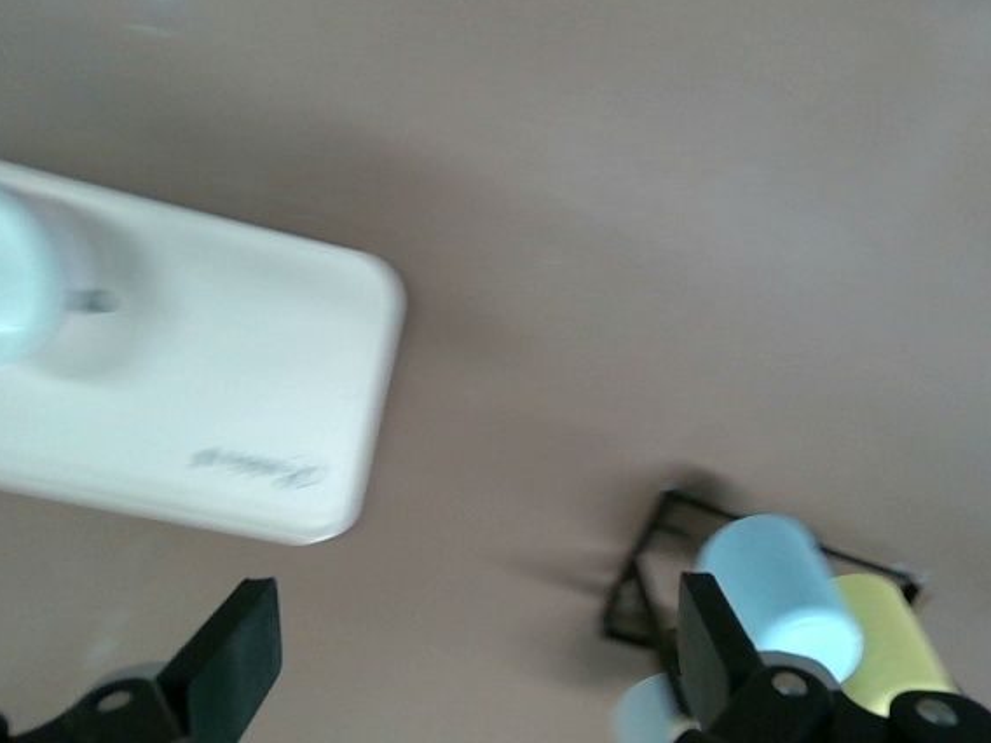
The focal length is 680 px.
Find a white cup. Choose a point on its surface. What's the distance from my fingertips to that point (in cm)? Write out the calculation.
Where the fingertips would meet: at (482, 587), depth ~ 16.4 cm
White cup: at (0, 276), depth ~ 42.7 cm
Ahead = object depth - fingertip depth = 42.7 - 16.4 = 26.3 cm
Right of the fingertips ~ -32.4 cm
Down from the fingertips ~ -9.8 cm
Total distance = sqrt(ahead**2 + right**2 + down**2) = sqrt(26.3**2 + (-32.4)**2 + (-9.8)**2) = 42.9 cm
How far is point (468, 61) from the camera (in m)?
0.430
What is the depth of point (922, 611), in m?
0.559
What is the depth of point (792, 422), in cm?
50.8
